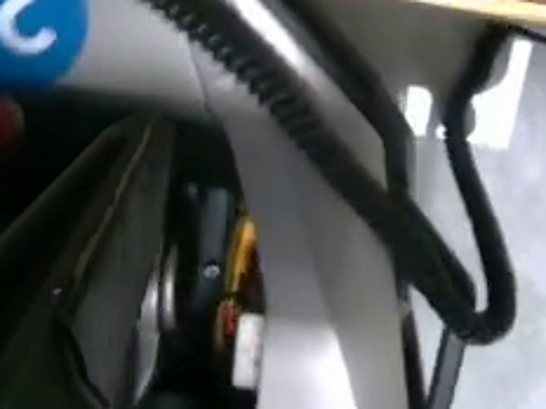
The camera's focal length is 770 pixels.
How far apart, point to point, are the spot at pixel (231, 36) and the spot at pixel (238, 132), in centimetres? About 5.8 centimetres, straight-line.
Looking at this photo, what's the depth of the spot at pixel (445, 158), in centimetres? The depth is 69.8 centimetres.
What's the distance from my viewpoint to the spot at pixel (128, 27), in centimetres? The camera is 42.8 centimetres from the spot at pixel (128, 27).
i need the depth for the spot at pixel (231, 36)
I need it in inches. It's about 16.5 inches away.
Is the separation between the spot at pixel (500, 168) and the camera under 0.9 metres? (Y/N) Y
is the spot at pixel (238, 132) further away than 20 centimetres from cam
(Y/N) Y
